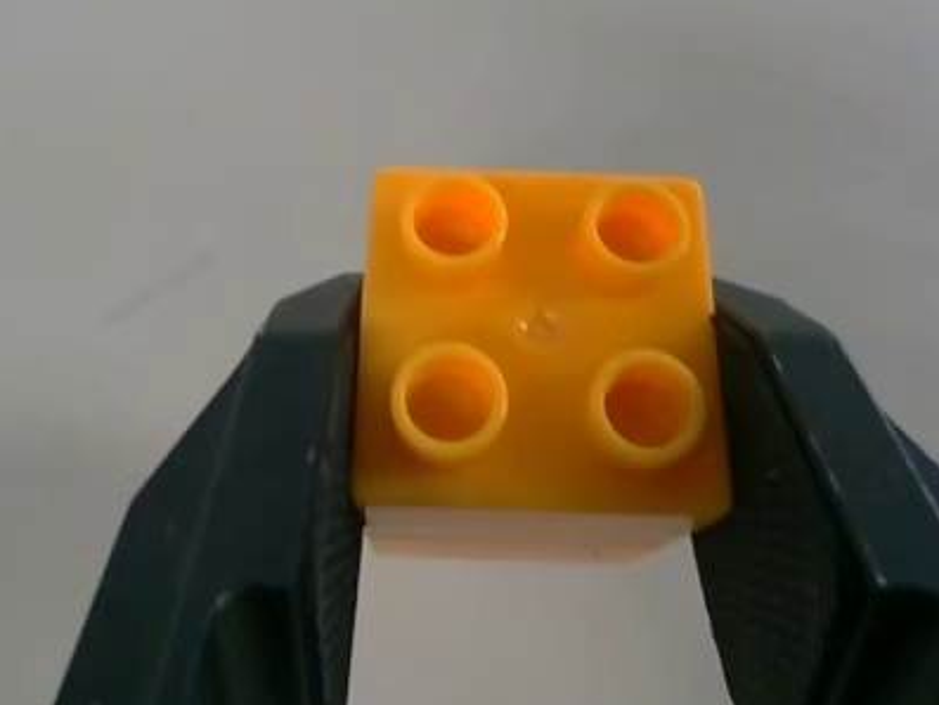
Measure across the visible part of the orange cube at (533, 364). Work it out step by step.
Actual size: about 3.2 cm
Edges: (360, 360), (717, 369)
Size in the image = sqrt((717 - 360)^2 + (369 - 360)^2) = 357 px
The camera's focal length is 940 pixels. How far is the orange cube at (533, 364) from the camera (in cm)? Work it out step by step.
Depth = focal length * actual size / size in the image = 940 * 3.2 / 357 = 8.4 cm
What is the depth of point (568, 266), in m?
0.088
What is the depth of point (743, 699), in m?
0.076
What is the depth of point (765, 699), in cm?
7.1
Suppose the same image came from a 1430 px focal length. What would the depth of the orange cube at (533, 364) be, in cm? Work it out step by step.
Depth = focal length * actual size / size in the image = 1430 * 3.2 / 357 = 12.8 cm
